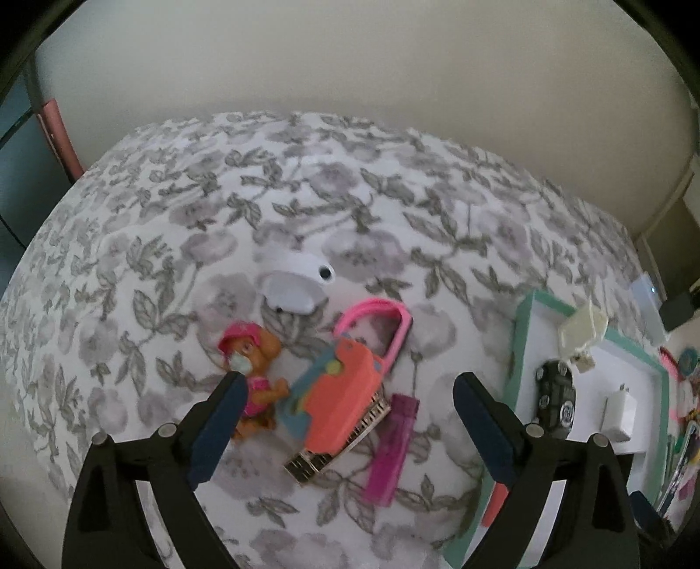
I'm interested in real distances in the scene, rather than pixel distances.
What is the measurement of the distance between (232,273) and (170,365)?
0.102m

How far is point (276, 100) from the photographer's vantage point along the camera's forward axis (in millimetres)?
418

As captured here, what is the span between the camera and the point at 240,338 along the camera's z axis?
17.1 centimetres

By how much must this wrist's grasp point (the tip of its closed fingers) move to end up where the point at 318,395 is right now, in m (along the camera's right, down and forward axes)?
(-0.018, 0.022, 0.022)

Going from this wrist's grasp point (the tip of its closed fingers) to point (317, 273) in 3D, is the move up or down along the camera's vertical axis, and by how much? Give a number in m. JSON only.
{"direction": "up", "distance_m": 0.054}

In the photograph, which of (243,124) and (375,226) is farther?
(243,124)

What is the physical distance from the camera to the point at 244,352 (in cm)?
16.7

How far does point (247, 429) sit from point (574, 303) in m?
0.343

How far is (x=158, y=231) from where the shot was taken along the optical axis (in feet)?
0.856

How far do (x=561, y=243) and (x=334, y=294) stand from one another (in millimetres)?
304

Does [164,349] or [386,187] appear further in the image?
[386,187]

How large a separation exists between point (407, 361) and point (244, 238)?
0.193 m

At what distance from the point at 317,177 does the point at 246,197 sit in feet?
0.289

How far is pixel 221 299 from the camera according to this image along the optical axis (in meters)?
0.219

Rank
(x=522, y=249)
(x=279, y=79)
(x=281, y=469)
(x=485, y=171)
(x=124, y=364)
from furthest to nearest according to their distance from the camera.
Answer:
(x=279, y=79)
(x=485, y=171)
(x=522, y=249)
(x=124, y=364)
(x=281, y=469)

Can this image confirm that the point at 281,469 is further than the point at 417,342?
No

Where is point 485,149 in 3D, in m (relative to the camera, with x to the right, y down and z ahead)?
(0.247, -0.272, 0.384)

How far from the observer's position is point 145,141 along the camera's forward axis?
0.414m

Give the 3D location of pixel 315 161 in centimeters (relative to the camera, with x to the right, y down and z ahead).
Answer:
(-4.4, -18.3, 31.7)

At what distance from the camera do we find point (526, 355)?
0.641 feet

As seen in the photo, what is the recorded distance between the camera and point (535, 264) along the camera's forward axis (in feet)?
0.809

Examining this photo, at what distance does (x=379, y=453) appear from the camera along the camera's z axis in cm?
15.8

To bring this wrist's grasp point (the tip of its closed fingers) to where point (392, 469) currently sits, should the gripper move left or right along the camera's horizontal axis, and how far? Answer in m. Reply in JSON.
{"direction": "right", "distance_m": 0.029}

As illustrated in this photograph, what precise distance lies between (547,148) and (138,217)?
672 millimetres

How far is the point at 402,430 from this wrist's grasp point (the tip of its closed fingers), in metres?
0.072

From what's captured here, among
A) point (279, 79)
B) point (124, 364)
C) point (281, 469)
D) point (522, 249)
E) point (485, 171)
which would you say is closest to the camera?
point (281, 469)

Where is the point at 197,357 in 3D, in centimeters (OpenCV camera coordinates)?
(-12.5, 4.7, 19.3)
